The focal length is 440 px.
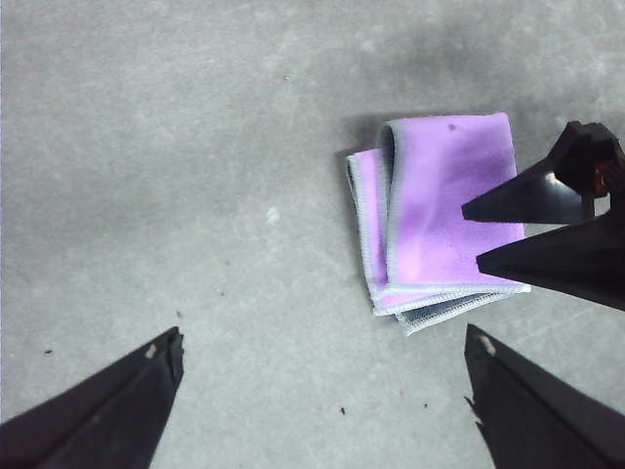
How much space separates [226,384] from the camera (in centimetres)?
28.2

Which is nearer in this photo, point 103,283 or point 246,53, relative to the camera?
point 103,283

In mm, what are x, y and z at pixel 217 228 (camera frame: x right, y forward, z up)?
(-71, 290, 4)

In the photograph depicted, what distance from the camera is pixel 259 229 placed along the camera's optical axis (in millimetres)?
297

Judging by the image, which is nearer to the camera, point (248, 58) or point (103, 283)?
point (103, 283)

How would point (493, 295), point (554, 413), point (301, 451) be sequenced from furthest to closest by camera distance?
point (493, 295), point (301, 451), point (554, 413)

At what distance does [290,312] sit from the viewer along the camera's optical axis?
29.7 centimetres

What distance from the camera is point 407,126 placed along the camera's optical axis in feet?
0.910

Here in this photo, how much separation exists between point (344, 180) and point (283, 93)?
0.242 ft

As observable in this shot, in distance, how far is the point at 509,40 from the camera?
0.366 meters

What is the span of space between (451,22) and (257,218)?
221mm

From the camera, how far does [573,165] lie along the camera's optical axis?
0.775ft

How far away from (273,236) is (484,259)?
135mm

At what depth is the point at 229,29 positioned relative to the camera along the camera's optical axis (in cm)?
30.6

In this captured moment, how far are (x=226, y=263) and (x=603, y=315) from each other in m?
0.304

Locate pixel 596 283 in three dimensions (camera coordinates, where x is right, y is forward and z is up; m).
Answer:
(0.117, 0.193, -0.022)

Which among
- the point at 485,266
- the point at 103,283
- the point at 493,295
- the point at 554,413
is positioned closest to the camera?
the point at 554,413

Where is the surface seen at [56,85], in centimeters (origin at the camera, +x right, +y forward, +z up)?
(-16.5, 27.3, 9.1)

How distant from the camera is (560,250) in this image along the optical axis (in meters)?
0.204

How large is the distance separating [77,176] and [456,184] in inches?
9.59

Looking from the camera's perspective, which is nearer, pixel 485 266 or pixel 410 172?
pixel 485 266

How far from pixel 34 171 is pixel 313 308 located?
19.0cm

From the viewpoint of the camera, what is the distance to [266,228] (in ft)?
0.978
